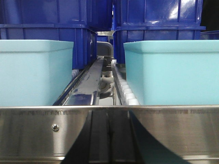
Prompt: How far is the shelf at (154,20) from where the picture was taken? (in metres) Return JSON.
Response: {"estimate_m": 0.648}

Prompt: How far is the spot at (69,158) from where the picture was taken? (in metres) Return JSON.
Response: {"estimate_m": 0.069}

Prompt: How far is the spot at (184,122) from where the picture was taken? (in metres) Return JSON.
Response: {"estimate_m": 0.249}

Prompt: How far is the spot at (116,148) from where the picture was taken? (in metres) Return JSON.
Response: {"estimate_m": 0.079}

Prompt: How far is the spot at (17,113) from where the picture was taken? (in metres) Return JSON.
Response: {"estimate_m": 0.237}

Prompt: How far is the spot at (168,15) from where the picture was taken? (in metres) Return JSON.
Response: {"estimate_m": 0.652}

